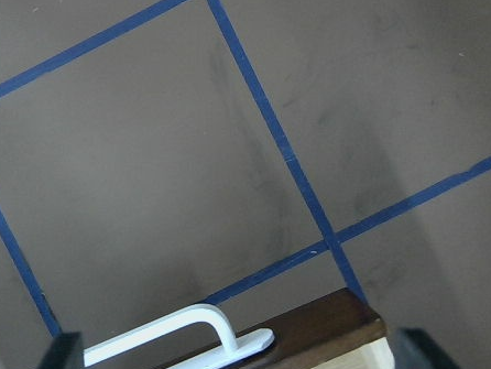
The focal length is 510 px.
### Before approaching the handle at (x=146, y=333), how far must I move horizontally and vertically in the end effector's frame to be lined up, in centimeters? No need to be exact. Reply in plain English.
The in-plane displacement from the gripper axis to the handle at (x=146, y=333) amounts to 4 cm left and 6 cm down.

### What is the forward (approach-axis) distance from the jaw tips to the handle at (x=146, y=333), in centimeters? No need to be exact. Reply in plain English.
About 13 cm.

